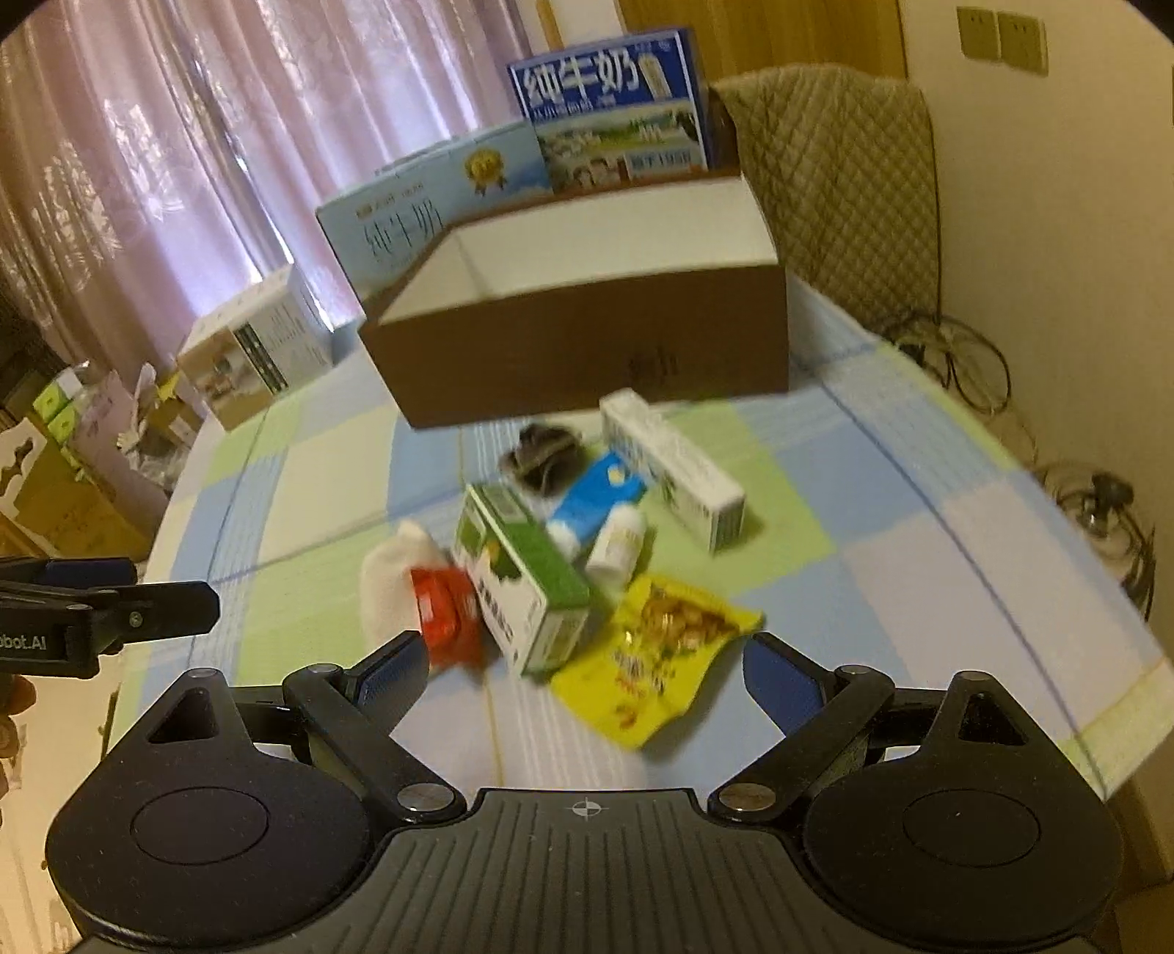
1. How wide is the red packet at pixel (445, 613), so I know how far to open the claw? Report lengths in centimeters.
4 centimeters
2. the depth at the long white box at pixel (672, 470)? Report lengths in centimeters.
33 centimeters
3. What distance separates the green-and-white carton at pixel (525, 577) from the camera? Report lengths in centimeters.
28 centimeters
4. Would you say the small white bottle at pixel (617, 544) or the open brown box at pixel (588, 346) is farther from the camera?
the open brown box
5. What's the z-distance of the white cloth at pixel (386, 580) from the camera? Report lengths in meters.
0.32 meters
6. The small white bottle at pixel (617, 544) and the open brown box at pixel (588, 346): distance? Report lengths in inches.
7 inches
